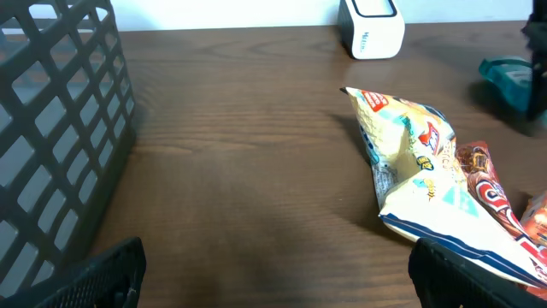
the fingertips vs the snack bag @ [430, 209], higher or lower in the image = lower
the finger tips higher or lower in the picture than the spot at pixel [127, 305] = higher
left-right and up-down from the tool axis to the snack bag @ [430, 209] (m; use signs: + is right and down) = [0.103, 0.040]
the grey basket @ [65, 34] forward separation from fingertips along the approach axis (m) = 0.116
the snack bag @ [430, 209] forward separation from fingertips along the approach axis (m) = 0.077
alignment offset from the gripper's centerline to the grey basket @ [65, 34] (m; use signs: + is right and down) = [-0.131, -0.064]
